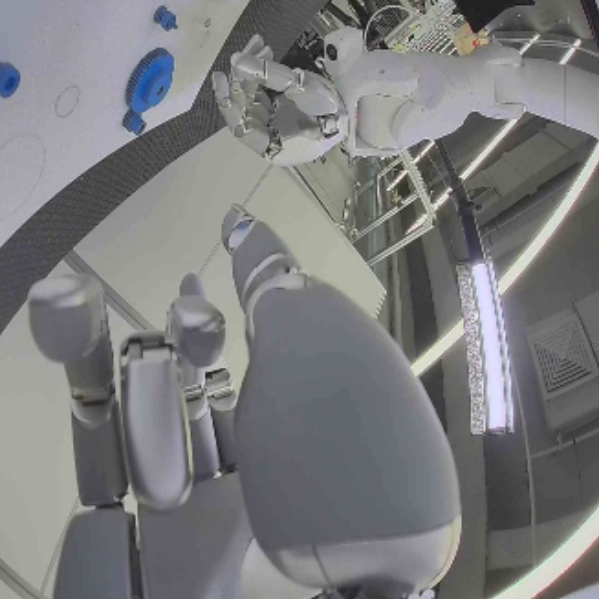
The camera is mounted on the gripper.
Input: nearer the camera? the spot at (403, 306) or the spot at (94, 119)
Output: the spot at (94, 119)
Input: If I'm looking through this camera, how far away is the spot at (193, 96)?
Output: 322 millimetres
Input: Estimate depth: the spot at (74, 217).
Output: 224 millimetres
